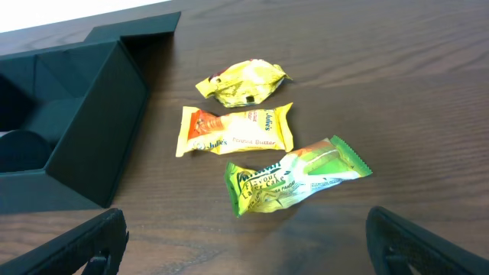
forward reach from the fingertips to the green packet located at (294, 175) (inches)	4.0
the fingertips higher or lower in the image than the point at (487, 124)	lower
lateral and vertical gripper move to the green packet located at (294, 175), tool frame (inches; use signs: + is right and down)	+1.7, +1.7
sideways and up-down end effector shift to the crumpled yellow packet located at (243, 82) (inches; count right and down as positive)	+0.0, -0.3
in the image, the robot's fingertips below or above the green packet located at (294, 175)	below
